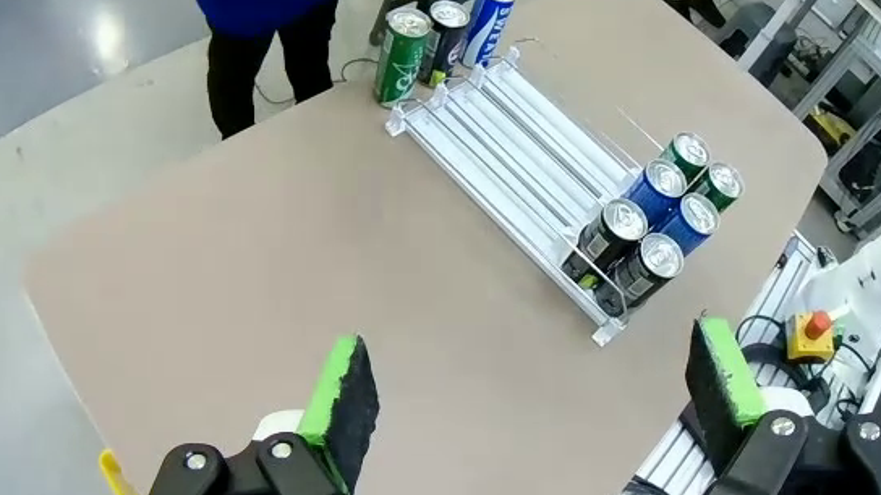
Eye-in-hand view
Question: Going left to right through the image, is the green can near [407, 23] the first of the green can near [407, 23] and the blue can near [693, 219] you would count?
Answer: yes

Question: If this photo were mirrored by mistake, on which side of the blue can near [693, 219] would the green can near [407, 23] appear, left or right?
Answer: right

